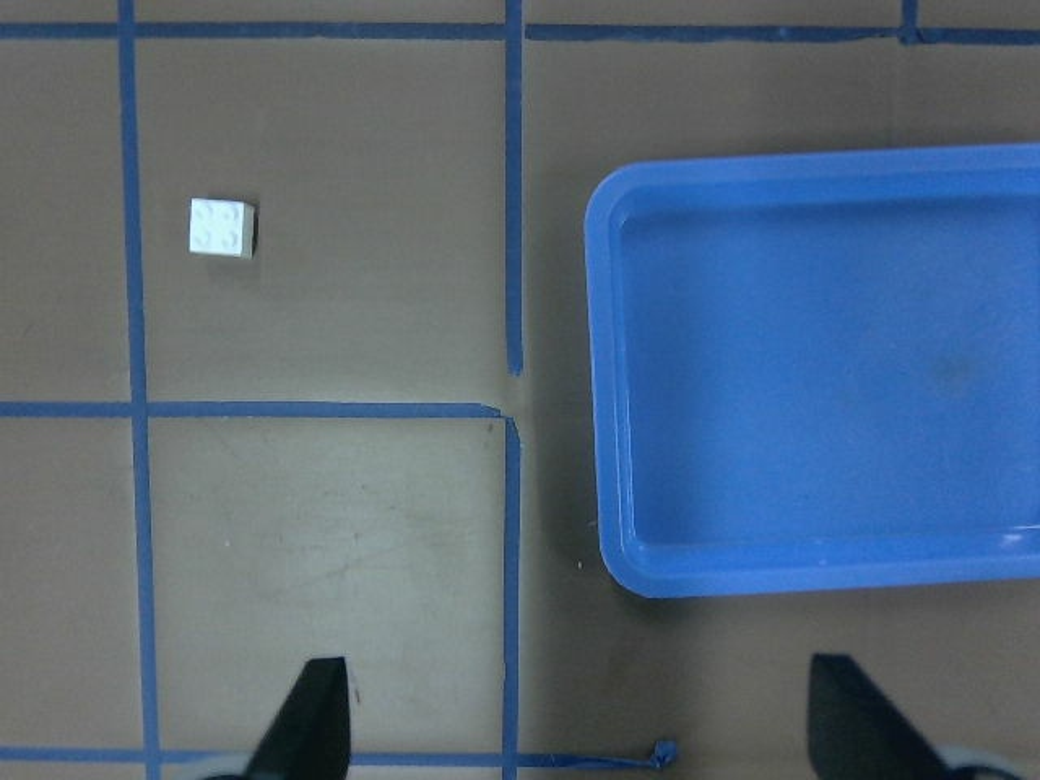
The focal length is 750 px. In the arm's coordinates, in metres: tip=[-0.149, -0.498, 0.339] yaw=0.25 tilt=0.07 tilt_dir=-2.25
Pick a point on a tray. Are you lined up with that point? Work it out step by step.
Tray: pixel (605, 407)
Where the gripper would land: (570, 403)
Gap right in the image ≈ 0.021 m
Gap up in the image ≈ 0.004 m
Image right, in the arm's axes = (cos(yaw), sin(yaw)) = (cos(0.25), sin(0.25)) = (0.969, 0.247)
Image up, in the arm's axes = (-sin(yaw), cos(yaw)) = (-0.247, 0.969)
Move = gap right * image right + gap up * image up = 0.021 * (0.969, 0.247) + 0.004 * (-0.247, 0.969) = (0.019, 0.009) m
New position = tip + move = (-0.149, -0.498) + (0.019, 0.009) = (-0.130, -0.489) m
Distance to move = sqrt(0.019^2 + 0.009^2) = 0.021 m
Lined up (within 0.02 m)? 0.021 >= 0.02, so no
